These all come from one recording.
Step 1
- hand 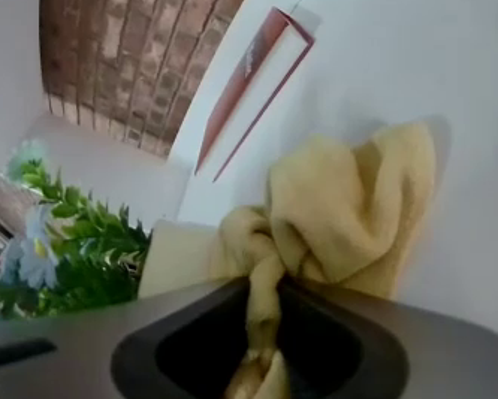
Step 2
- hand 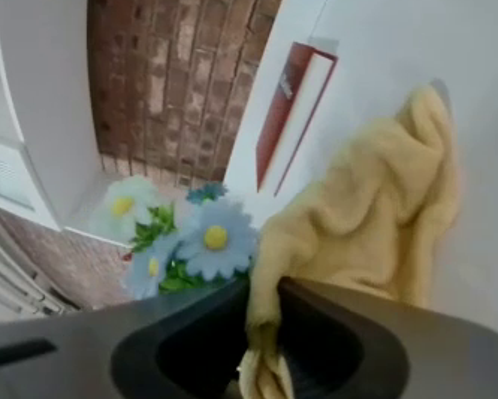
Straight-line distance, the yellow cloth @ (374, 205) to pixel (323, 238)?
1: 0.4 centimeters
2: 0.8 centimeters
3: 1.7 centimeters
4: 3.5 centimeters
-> 4
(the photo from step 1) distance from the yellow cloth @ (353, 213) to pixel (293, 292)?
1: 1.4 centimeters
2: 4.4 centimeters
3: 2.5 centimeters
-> 2
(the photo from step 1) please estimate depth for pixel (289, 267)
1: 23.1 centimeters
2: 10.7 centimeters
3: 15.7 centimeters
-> 2
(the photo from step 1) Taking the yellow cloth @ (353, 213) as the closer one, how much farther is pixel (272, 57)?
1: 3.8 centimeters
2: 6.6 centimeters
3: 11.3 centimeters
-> 3
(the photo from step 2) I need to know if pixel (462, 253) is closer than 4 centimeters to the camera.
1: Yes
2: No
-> 2
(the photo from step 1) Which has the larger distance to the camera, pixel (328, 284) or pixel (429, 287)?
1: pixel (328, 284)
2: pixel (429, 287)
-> 1
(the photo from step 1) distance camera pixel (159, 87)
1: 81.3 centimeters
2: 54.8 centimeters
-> 2
